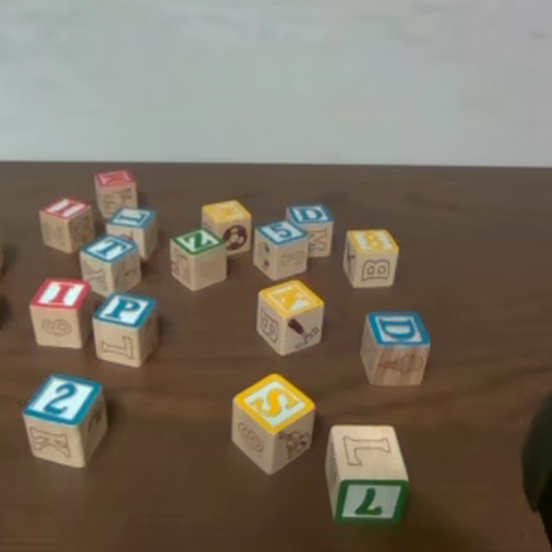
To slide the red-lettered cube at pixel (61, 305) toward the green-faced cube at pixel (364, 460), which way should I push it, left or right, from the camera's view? right
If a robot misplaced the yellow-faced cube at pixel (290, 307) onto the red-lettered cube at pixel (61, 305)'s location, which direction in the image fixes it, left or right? right
